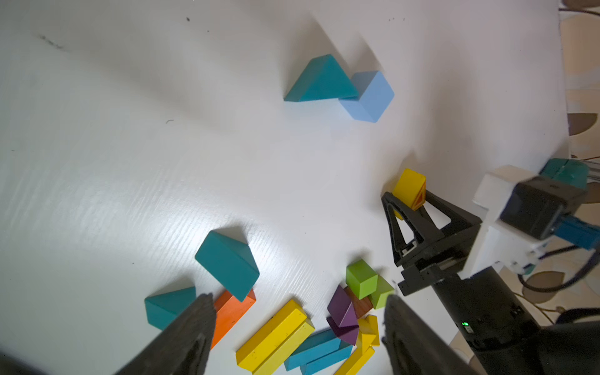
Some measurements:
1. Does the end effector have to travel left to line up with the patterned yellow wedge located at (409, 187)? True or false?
False.
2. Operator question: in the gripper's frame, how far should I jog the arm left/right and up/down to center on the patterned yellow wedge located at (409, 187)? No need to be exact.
Right: 0.13m and down: 0.03m.
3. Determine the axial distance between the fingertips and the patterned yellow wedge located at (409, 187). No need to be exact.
0.17m.
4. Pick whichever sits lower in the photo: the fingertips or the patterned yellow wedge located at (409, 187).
The fingertips.
